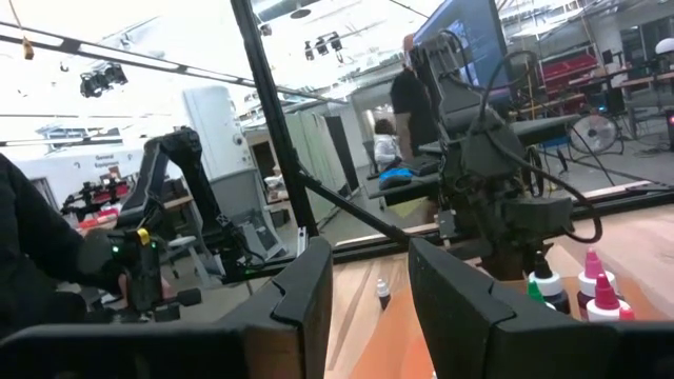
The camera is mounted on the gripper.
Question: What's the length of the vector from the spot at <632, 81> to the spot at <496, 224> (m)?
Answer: 5.22 m

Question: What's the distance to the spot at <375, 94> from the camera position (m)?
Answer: 4.89 m

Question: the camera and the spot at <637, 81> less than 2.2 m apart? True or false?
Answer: false

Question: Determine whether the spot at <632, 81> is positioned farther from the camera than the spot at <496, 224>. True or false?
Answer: true

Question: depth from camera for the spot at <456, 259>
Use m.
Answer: 0.09 m

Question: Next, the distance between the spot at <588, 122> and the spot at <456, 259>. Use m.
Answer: 5.33 m

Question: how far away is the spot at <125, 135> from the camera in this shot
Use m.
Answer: 4.32 m

